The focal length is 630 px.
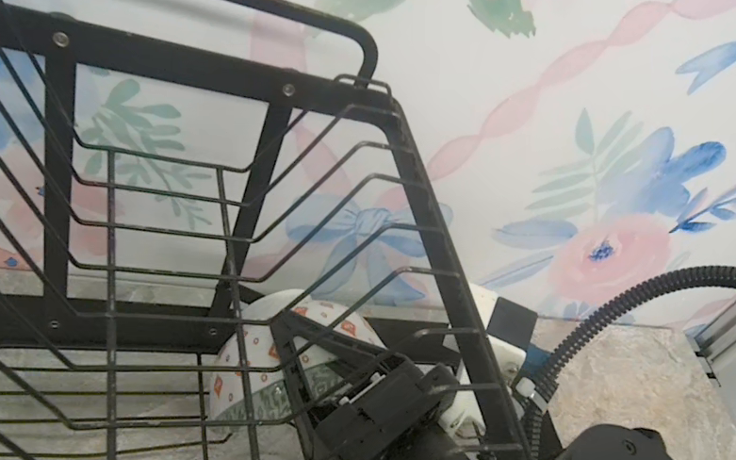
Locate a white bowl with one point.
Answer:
(251, 380)

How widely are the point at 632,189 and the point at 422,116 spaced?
0.230m

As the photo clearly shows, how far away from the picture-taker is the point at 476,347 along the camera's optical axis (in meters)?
0.237

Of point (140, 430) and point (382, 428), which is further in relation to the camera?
point (140, 430)

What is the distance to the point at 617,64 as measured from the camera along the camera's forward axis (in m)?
0.483

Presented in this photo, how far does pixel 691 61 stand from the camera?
494 mm

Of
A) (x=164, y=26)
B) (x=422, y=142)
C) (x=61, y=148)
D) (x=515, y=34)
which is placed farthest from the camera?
(x=422, y=142)

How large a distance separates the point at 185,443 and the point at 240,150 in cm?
19.4

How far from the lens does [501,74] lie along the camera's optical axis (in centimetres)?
47.0

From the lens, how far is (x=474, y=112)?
487mm

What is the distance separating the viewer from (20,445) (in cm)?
38.8

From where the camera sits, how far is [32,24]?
0.269 m

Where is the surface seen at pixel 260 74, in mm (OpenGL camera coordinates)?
(-49, 63, -305)

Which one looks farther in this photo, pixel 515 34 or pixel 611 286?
pixel 611 286

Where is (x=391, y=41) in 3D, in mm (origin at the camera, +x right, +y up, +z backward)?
(16, 112, -435)

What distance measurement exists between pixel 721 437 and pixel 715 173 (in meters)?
0.268

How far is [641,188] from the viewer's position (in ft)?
1.902

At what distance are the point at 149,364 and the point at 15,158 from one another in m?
0.152
